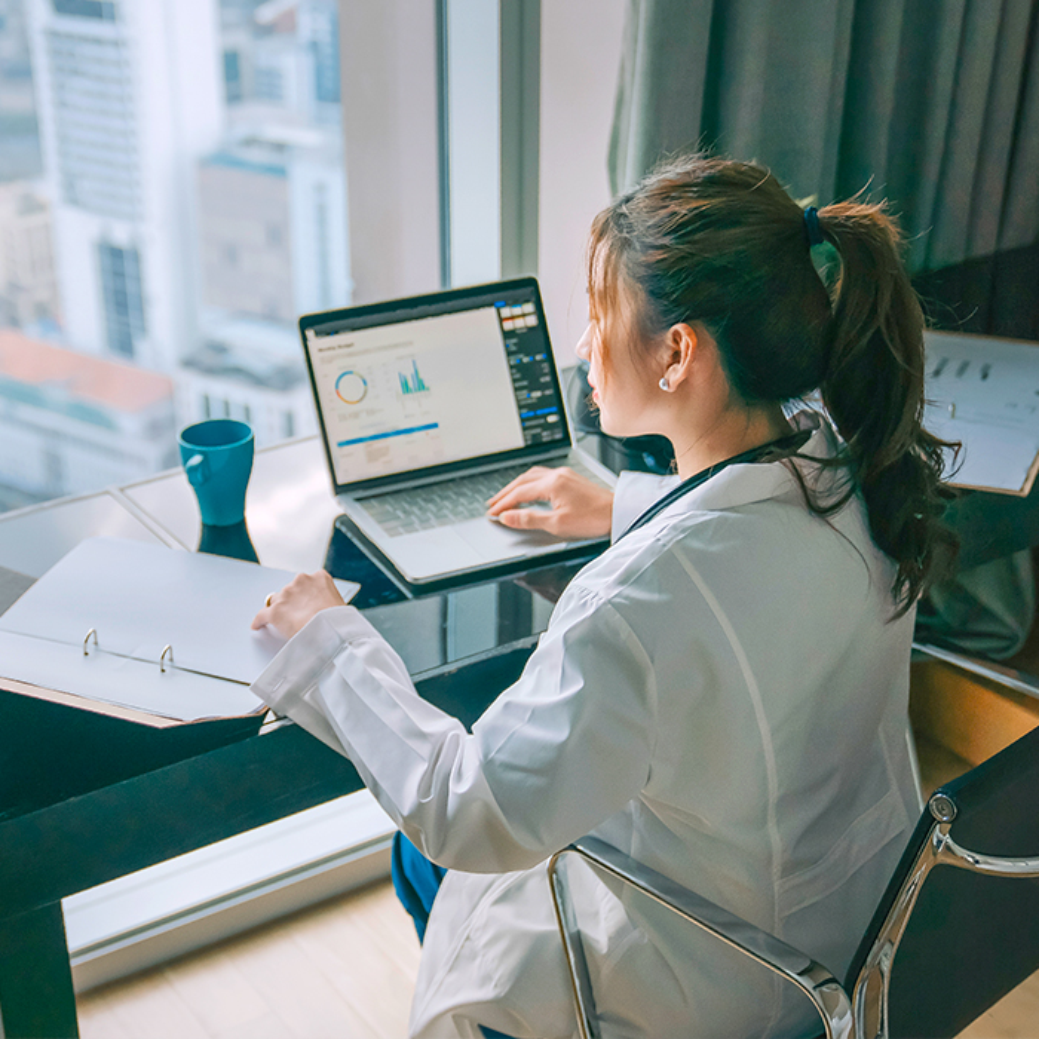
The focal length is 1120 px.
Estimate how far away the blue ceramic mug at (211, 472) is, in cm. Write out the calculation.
Endpoints: (219, 419), (219, 526)
Physical span ≈ 12.6 cm
Span in the image = 526 − 419 = 107 px
Distance = focal length × physical span ÷ span in the image = 1120 × 12.6 ÷ 107 = 131.9 cm
